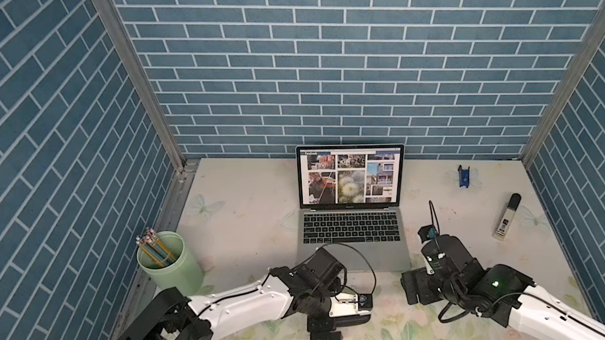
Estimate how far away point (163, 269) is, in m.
0.806
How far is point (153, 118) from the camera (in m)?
1.101
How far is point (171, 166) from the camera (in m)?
1.238
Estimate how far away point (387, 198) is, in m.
1.085
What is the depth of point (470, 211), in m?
1.111
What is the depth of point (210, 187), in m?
1.156
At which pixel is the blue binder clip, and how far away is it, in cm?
(464, 172), 118.1 cm
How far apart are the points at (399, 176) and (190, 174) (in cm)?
69.8
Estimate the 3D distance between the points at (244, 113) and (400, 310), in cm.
73.1
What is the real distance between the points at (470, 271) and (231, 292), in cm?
38.1
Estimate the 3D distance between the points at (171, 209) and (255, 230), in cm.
31.5
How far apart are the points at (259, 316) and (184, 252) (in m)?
0.363
